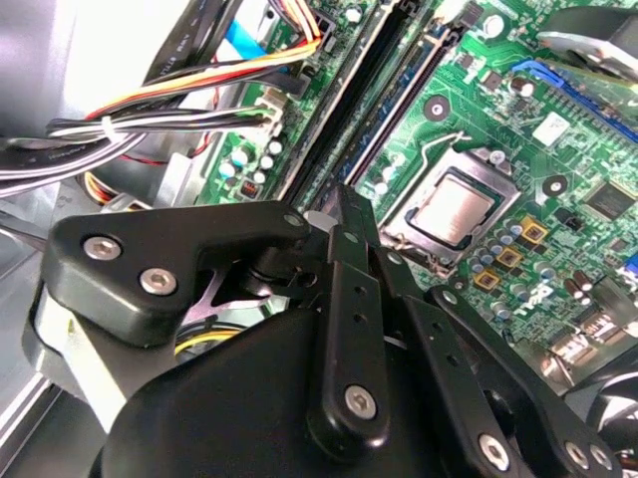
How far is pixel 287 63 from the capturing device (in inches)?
5.60

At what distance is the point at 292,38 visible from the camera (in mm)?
171

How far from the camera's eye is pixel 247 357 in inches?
2.83

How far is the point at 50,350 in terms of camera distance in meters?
0.081

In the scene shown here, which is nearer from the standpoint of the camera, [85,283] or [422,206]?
[85,283]

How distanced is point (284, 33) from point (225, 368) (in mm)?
150

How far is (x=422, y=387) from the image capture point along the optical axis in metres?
0.083

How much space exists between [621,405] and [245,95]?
0.764 ft

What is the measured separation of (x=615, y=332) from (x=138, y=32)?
30.9 cm

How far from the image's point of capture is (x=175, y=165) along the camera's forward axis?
0.209 m

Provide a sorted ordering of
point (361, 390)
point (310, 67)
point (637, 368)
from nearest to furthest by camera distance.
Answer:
point (361, 390) → point (310, 67) → point (637, 368)

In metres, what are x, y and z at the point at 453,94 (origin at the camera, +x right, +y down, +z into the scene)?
(0.061, -0.064, 0.177)

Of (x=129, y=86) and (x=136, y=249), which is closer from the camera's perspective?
(x=136, y=249)

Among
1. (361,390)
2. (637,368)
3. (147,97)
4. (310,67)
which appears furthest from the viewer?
(637,368)

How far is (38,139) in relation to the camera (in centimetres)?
13.7

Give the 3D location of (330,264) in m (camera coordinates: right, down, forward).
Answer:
(0.003, 0.007, 0.103)

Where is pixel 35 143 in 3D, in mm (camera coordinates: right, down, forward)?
(-99, -32, 136)

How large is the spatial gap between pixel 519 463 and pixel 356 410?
1.28 inches

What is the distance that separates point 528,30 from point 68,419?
0.291m

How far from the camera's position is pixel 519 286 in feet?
0.750

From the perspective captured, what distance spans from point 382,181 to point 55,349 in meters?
0.156

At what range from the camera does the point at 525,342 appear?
0.252m

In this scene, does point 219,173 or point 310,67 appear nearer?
point 310,67
